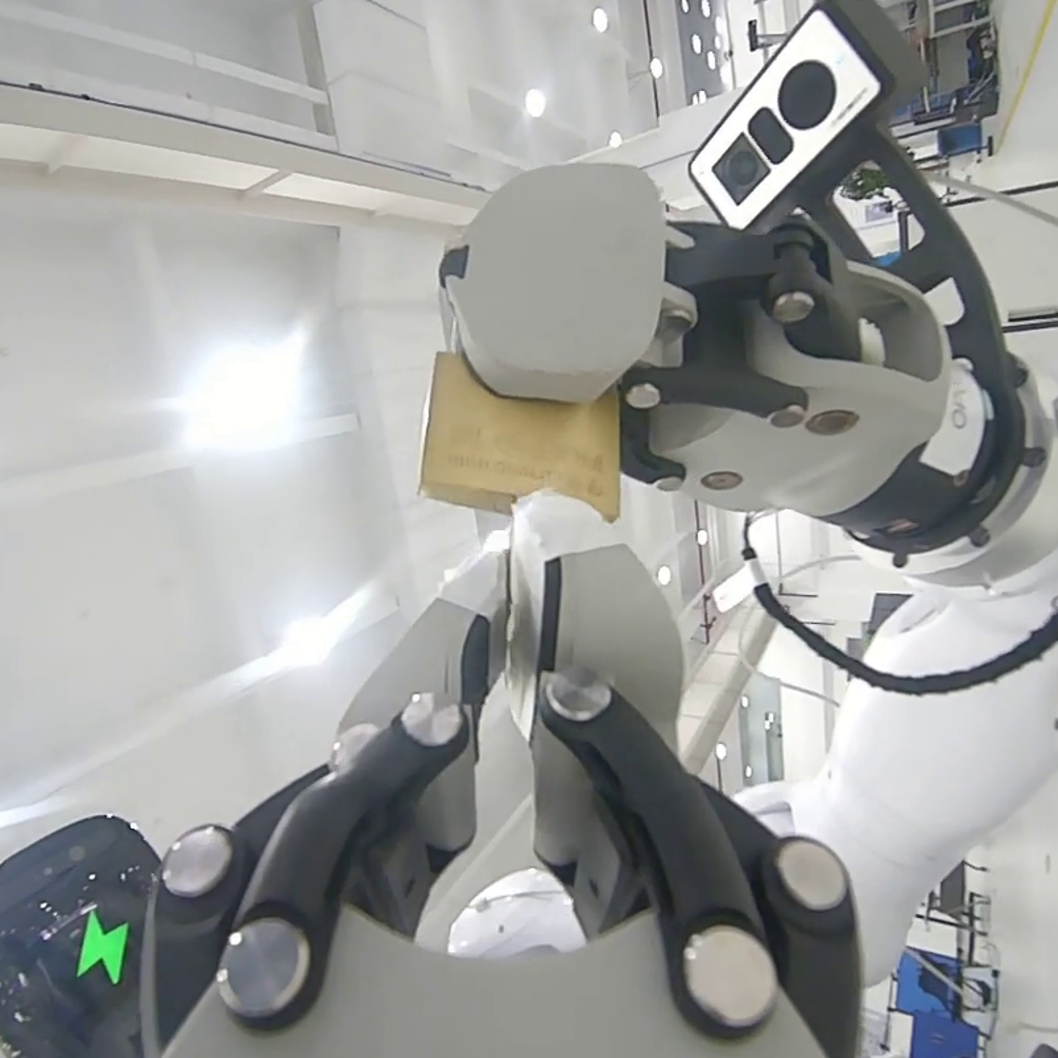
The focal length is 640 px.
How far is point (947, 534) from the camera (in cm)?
22.4
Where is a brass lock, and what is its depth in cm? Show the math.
Position in the image: (520, 443)
Endpoints: (425, 424), (619, 457)
Span in the image = √((619 − 425)² + (457 − 424)²) = 197 px
Real span ≈ 4.6 cm
Depth = focal length × real span / span in the image = 640 × 4.6 / 197 = 14.9 cm
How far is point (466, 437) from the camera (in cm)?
14.8
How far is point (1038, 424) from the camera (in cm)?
20.9
